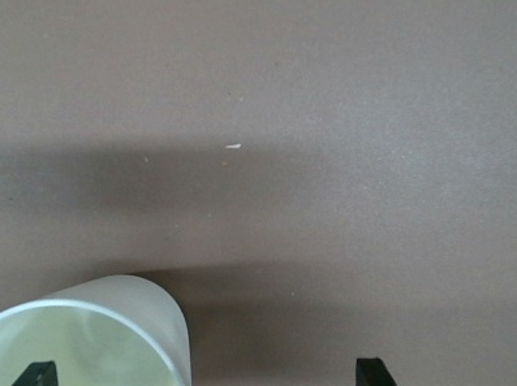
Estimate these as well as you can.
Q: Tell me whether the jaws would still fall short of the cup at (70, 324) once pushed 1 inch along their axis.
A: yes
